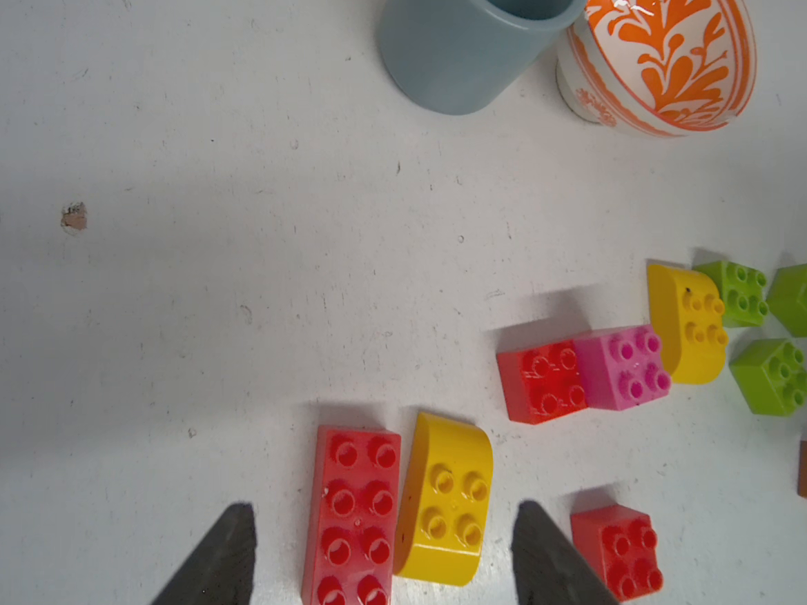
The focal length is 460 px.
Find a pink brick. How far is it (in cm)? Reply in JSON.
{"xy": [621, 371], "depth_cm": 21.2}
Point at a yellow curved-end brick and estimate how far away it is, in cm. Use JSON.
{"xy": [451, 463], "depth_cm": 19.9}
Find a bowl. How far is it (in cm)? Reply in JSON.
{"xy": [658, 55], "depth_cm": 28.2}
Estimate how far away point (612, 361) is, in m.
0.212
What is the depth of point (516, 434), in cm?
23.0
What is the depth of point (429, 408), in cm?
21.9
